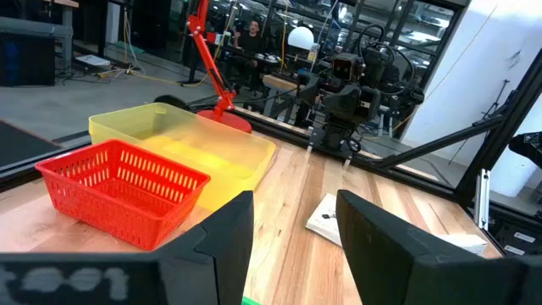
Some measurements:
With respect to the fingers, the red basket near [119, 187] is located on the left.
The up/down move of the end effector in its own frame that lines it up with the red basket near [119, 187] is 4 inches down.
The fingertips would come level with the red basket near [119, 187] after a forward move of 9 inches.
